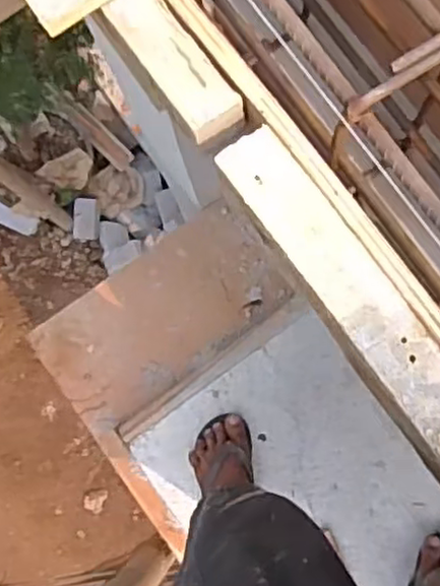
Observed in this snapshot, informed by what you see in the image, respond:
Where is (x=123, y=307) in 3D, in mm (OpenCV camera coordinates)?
(-179, 25, 1352)

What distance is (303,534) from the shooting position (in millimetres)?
720

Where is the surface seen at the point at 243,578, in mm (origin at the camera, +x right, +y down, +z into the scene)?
(22, 245, 612)

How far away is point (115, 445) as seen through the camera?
1282 millimetres

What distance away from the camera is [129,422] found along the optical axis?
128.9cm

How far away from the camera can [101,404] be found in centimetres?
133.1

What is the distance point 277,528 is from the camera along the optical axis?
741 millimetres

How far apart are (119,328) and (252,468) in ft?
1.184

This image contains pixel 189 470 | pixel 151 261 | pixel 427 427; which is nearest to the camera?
pixel 427 427

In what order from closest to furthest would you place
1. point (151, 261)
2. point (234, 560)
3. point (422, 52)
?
1. point (422, 52)
2. point (234, 560)
3. point (151, 261)

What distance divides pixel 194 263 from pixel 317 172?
981 mm

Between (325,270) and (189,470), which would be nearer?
(325,270)

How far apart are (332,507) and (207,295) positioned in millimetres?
449

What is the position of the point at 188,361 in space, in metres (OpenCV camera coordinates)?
(-0.056, 0.126, 1.327)

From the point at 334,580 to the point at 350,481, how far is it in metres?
0.608

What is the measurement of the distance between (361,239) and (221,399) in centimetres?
90.9

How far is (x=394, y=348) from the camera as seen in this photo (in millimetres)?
371

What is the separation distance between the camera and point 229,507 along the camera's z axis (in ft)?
2.694

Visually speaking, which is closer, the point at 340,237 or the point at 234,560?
the point at 340,237

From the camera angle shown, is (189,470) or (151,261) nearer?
(189,470)

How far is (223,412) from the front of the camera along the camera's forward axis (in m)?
1.256

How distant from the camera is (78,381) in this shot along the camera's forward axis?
4.392ft

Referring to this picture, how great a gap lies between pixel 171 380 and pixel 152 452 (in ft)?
0.450
